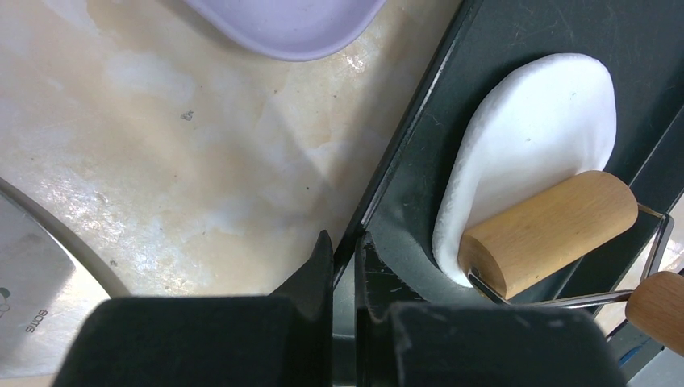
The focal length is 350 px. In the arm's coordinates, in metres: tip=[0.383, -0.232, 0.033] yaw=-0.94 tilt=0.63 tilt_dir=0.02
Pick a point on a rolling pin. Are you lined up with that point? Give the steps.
Rolling pin: at (528, 241)
Going straight down, the gripper lands at: (332, 221)
Offset right in the picture ~ 0.092 m
Offset up in the picture ~ -0.014 m
Picture right, in the arm's axes = (cos(yaw), sin(yaw)) = (cos(-0.94), sin(-0.94)) = (0.590, -0.808)
Picture up, in the arm's axes = (-sin(yaw), cos(yaw)) = (0.808, 0.590)
Move = offset right * picture right + offset up * picture up = 0.092 * (0.590, -0.808) + (-0.014) * (0.808, 0.590) = (0.043, -0.083) m
New position = tip + move = (0.383, -0.232) + (0.043, -0.083) = (0.426, -0.315) m
Distance to move = sqrt(0.043**2 + (-0.083)**2) = 0.093 m
Lined up (within 0.02 m)? 0.093 >= 0.02, so no
